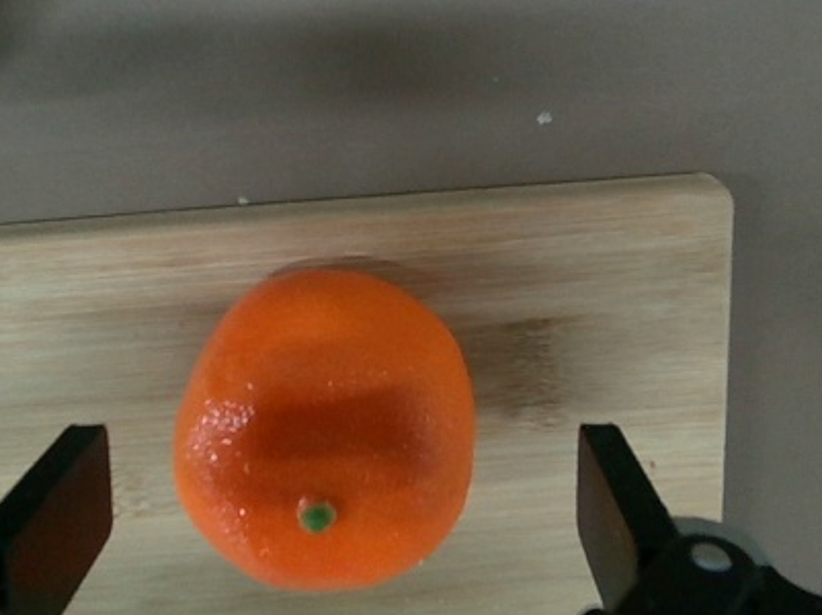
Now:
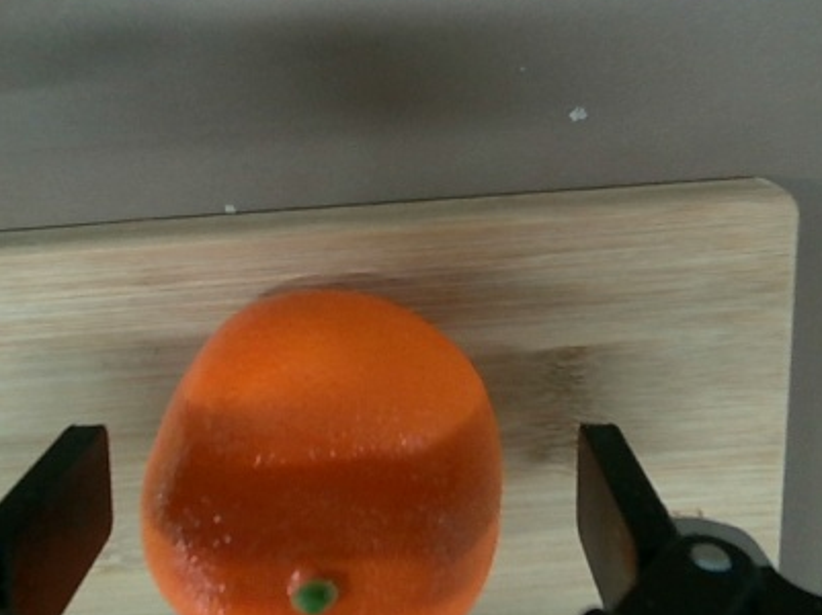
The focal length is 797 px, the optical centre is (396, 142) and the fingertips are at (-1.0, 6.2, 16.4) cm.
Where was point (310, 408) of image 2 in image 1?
[313, 365]
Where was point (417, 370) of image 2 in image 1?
[402, 334]
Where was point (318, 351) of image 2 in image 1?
[320, 319]
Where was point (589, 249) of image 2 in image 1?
[553, 234]
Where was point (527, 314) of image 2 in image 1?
[500, 291]
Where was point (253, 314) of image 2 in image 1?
[264, 290]
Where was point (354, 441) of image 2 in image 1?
[350, 391]
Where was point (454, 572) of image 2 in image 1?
[433, 500]
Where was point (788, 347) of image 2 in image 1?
[726, 320]
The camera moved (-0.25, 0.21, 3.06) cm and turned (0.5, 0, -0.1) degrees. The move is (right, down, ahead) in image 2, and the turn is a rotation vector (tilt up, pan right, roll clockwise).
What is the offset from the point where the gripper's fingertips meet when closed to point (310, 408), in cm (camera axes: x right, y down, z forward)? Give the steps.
Same point in image 1: (313, 365)
Lens distortion: small
Corrected for the turn = (313, 365) rotated by (-0.5, 0, 0.1) degrees = (312, 372)
Shift in y = 372 − 408 = -36 px
Pixels from centre = 372 − 142 = 230 px
Depth = (focal length × move down − pixels from centre × move ahead) ÷ shift = (797 × 0.21 − 230 × 3.06) ÷ (-36) = (167.37 − 703.8) ÷ (-36) = -536.43 ÷ (-36) = 14.9 cm
Right of the camera = (x − centre x) × depth ÷ focal length = (310 − 396) × 14.9 ÷ 797 = -1.6 cm
Down from the camera = (y − centre y) × depth ÷ focal length = (408 − 142) × 14.9 ÷ 797 = 5.0 cm
Offset = (right, down, depth) − fingertips = (-1.6, 5.0, 14.9) − (-1.0, 6.2, 16.4) = (-0.6, -1.2, -1.5) cm
Would closing now pinch that exact spot? maybe
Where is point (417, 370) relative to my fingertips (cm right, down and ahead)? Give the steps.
Same point in image 1: (402, 334)
Lens distortion: small
Corrected for the turn = (402, 334) rotated by (-0.5, 0, 0.1) degrees = (402, 341)
Shift in y = 341 − 370 = -29 px
Pixels from centre = 341 − 142 = 199 px
Depth = (focal length × move down − pixels from centre × move ahead) ÷ shift = (797 × 0.21 − 199 × 3.06) ÷ (-29) = (167.37 − 608.94) ÷ (-29) = -441.57 ÷ (-29) = 15.2 cm
Right of the camera = (x − centre x) × depth ÷ focal length = (417 − 396) × 15.2 ÷ 797 = 0.4 cm
Down from the camera = (y − centre y) × depth ÷ focal length = (370 − 142) × 15.2 ÷ 797 = 4.3 cm
Offset = (right, down, depth) − fingertips = (0.4, 4.3, 15.2) − (-1.0, 6.2, 16.4) = (1.4, -1.9, -1.2) cm
Would closing now pinch that exact spot? no
